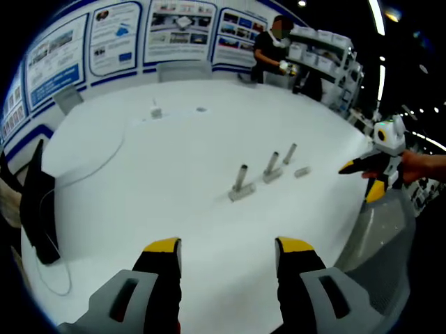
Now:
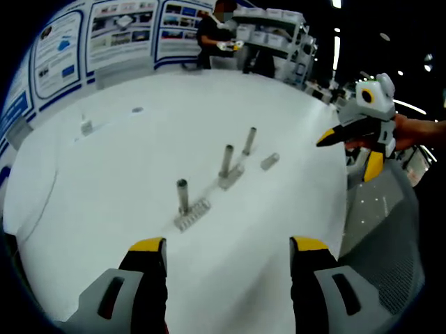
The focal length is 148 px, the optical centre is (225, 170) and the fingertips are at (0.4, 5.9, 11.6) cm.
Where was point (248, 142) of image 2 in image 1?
[288, 155]
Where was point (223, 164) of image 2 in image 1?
[268, 165]
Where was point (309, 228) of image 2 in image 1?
[320, 233]
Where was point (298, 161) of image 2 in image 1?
[325, 177]
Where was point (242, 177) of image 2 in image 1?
[279, 178]
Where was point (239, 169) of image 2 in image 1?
[278, 172]
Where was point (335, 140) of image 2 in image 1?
[354, 170]
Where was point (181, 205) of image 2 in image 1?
[236, 184]
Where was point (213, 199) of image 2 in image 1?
[257, 187]
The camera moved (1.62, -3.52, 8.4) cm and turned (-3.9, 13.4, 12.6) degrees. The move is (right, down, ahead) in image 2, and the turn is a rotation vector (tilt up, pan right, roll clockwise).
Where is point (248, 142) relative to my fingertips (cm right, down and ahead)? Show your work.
Match in image 1: (288, 155)
Lens distortion: small
Without the rotation = (288, 155) rotated by (3.9, -13.4, -12.6) degrees = (245, 137)
Disparity in y = 137 - 142 = -5 px, too small to triangulate
Depth ≈ 27.3 cm
Right of the camera = (x - centre x) · depth / focal length = (248 - 225) · 27.3 / 148 = 4.2 cm
Down from the camera = (y - centre y) · depth / focal length = (142 - 170) · 27.3 / 148 = -5.2 cm
Offset = (right, down, depth) - fingertips = (4.2, -5.2, 27.3) - (0.4, 5.9, 11.6) = (3.8, -11.1, 15.7) cm
If I closed now, would that point be between the fingertips? no
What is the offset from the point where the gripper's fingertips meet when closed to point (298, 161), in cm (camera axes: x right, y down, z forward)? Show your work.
Match in image 1: (325, 177)
Lens distortion: too large to triangulate
Depth ≈ 31.2 cm
Right of the camera ≈ 16.8 cm
Down from the camera ≈ -2.0 cm
Offset = (right, down, depth) - fingertips = (16.8, -2.0, 31.2) - (0.4, 5.9, 11.6) = (16.4, -7.9, 19.6) cm
If I closed now, would that point be between the fingertips? no
